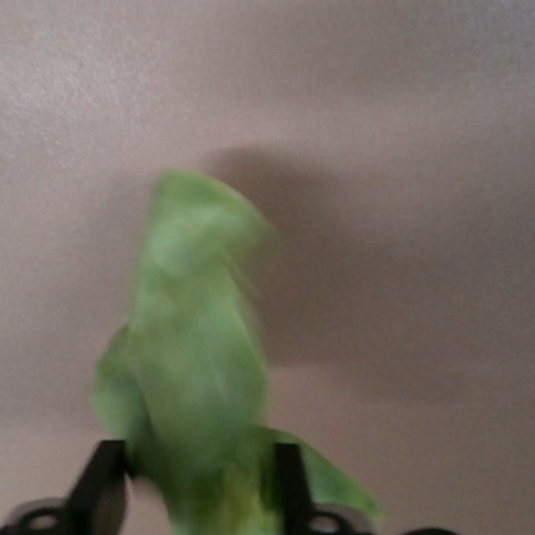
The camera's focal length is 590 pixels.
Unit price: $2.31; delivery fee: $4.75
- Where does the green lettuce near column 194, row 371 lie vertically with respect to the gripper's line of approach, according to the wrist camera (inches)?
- Up 1.4 inches.
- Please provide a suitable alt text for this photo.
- A blurry, leafy green item is held between dark gripper jaws above a plain greyish-pink surface.
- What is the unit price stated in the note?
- $2.31
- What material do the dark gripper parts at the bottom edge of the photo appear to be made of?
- Plastic or metal
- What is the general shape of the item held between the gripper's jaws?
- It is elongated and irregular, with a rounded upper end and flaring edges toward the bottom.
